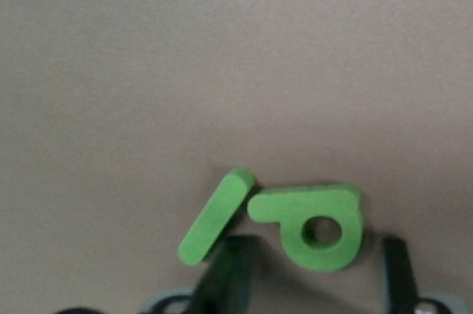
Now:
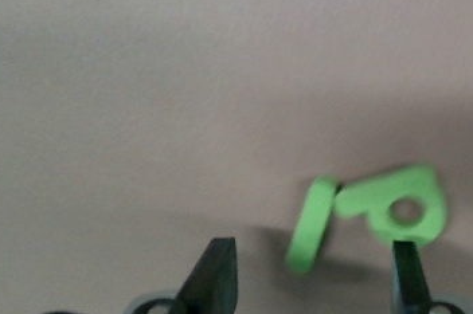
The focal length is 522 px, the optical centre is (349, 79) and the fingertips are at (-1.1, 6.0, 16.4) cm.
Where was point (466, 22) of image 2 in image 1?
[425, 40]
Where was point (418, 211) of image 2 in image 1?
[333, 234]
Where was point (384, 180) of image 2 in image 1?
[305, 194]
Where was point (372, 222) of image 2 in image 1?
[282, 234]
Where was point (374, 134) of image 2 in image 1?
[304, 141]
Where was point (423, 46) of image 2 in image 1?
[375, 56]
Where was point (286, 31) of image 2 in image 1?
[236, 6]
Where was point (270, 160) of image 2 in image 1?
[189, 138]
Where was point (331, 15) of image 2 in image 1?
[286, 1]
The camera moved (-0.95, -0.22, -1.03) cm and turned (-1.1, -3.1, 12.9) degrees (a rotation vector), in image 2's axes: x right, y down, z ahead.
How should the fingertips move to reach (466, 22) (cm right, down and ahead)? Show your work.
Match in image 1: (425, 40)
Lens distortion: small
Corrected for the turn = (425, 40) rotated by (1.1, 3.1, -12.9) degrees = (442, 10)
Parallax in x = 442 - 466 = -24 px
Pixels from centre = 442 - 349 = 93 px
Depth = (focal length · move right - pixels from centre · move ahead) / parallax = (522 · (-0.95) - 93 · (-1.03)) / (-24) = (-495.9 - (-95.79)) / (-24) = -400.11 / (-24) = 16.7 cm
Right of the camera = (x - centre x) · depth / focal length = (466 - 349) · 16.7 / 522 = 3.7 cm
Down from the camera = (y - centre y) · depth / focal length = (22 - 79) · 16.7 / 522 = -1.8 cm
Offset = (right, down, depth) - fingertips = (3.7, -1.8, 16.7) - (-1.1, 6.0, 16.4) = (4.8, -7.8, 0.3) cm
Between the fingers? no
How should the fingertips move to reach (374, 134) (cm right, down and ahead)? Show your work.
Match in image 1: (304, 141)
Lens distortion: small
Corrected for the turn = (304, 141) rotated by (1.1, 3.1, -12.9) degrees = (346, 136)
Parallax in x = 346 - 374 = -28 px
Pixels from centre = 346 - 349 = -3 px
Depth = (focal length · move right - pixels from centre · move ahead) / parallax = (522 · (-0.95) - (-3) · (-1.03)) / (-28) = (-495.9 - 3.09) / (-28) = -498.99 / (-28) = 17.8 cm
Right of the camera = (x - centre x) · depth / focal length = (374 - 349) · 17.8 / 522 = 0.9 cm
Down from the camera = (y - centre y) · depth / focal length = (134 - 79) · 17.8 / 522 = 1.9 cm
Offset = (right, down, depth) - fingertips = (0.9, 1.9, 17.8) - (-1.1, 6.0, 16.4) = (2.0, -4.1, 1.4) cm
Between the fingers? no
